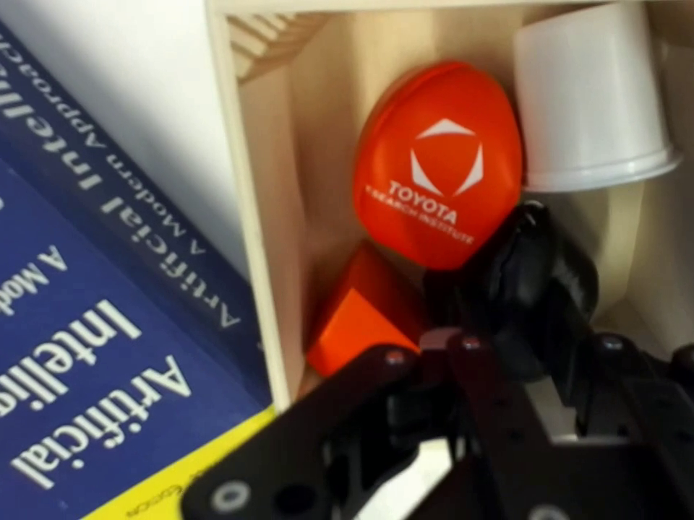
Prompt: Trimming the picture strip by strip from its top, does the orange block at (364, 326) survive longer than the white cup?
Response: yes

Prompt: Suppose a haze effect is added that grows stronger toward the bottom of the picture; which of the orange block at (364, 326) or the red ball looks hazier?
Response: the orange block

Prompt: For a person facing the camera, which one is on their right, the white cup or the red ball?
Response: the red ball

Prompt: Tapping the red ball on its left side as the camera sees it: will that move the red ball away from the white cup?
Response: no

